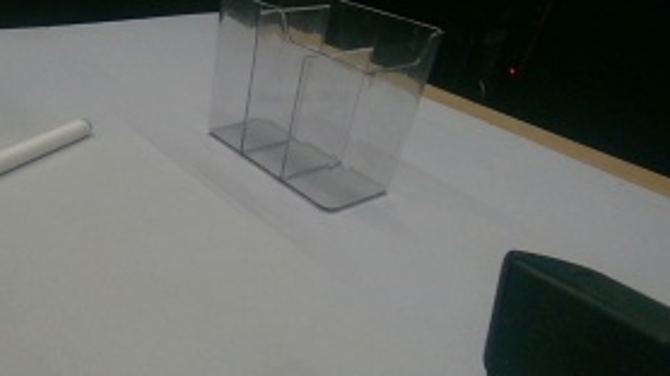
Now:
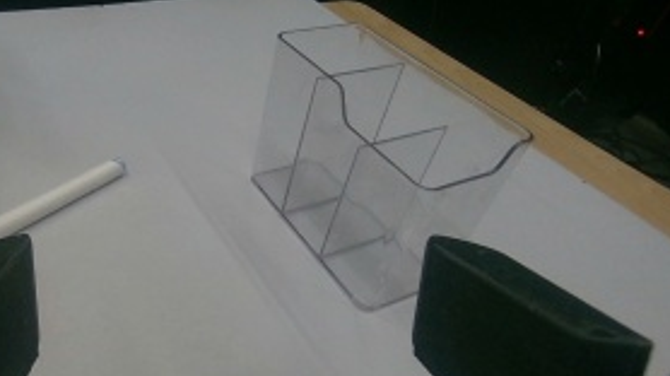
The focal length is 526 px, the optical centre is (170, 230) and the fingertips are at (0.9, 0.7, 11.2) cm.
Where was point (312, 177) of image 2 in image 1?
[261, 129]
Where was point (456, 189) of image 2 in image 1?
[391, 72]
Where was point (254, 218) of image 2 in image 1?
[216, 158]
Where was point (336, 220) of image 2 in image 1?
[288, 154]
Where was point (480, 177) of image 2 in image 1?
[409, 64]
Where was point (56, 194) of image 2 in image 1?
[30, 144]
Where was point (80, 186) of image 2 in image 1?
[52, 139]
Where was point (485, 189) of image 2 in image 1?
[414, 79]
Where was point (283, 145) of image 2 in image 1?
[231, 112]
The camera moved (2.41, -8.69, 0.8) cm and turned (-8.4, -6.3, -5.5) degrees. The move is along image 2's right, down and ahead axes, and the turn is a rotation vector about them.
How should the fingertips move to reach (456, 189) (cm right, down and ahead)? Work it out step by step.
In image 1: (391, 72)
Lens distortion: small
Without the rotation = (391, 72) rotated by (8.4, 6.3, 5.5) degrees = (498, -1)
Parallax in y = -1 - 189 = -190 px
Pixels from centre = -1 - 230 = -231 px
Depth = (focal length * move down - pixels from centre * move ahead) / parallax = (526 * (-8.69) - (-231) * 0.8) / (-190) = (-4570.94 - (-184.8)) / (-190) = -4386.14 / (-190) = 23.1 cm
Right of the camera = (x - centre x) * depth / focal length = (456 - 170) * 23.1 / 526 = 12.6 cm
Down from the camera = (y - centre y) * depth / focal length = (189 - 230) * 23.1 / 526 = -1.8 cm
From the fingertips = (right, down, depth) - fingertips = (12.6, -1.8, 23.1) - (0.9, 0.7, 11.2) = (11.7, -2.5, 11.9) cm
Is that point where the fingertips would close? no
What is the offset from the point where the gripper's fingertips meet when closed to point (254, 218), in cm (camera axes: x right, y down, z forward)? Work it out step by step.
In image 1: (216, 158)
Lens distortion: small
Without the rotation = (216, 158) rotated by (8.4, 6.3, 5.5) degrees = (288, 83)
Parallax in y = 83 - 218 = -135 px
Pixels from centre = 83 - 230 = -147 px
Depth = (focal length * move down - pixels from centre * move ahead) / parallax = (526 * (-8.69) - (-147) * 0.8) / (-135) = (-4570.94 - (-117.6)) / (-135) = -4453.34 / (-135) = 33.0 cm
Right of the camera = (x - centre x) * depth / focal length = (254 - 170) * 33.0 / 526 = 5.3 cm
Down from the camera = (y - centre y) * depth / focal length = (218 - 230) * 33.0 / 526 = -0.8 cm
From the fingertips = (right, down, depth) - fingertips = (5.3, -0.8, 33.0) - (0.9, 0.7, 11.2) = (4.4, -1.5, 21.8) cm
Is that point where the fingertips would close? no
